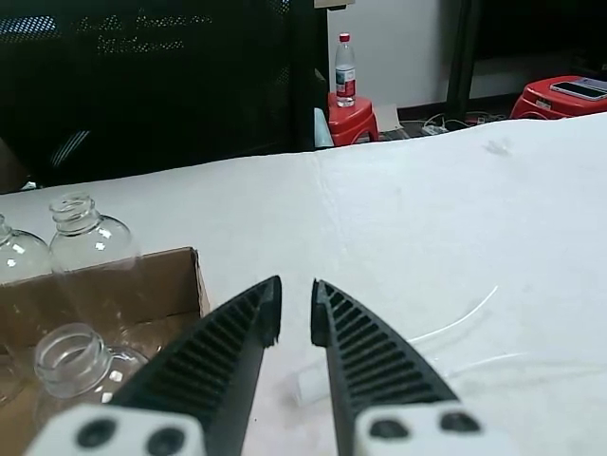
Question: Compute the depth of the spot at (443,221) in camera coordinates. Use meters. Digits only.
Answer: 0.351

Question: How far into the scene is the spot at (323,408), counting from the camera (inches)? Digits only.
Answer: 9.0

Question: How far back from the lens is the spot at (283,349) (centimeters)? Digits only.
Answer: 26.0

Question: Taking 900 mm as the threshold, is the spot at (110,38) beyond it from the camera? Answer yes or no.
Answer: No

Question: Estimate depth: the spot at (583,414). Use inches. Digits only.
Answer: 8.5

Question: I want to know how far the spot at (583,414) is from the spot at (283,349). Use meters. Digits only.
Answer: 0.162

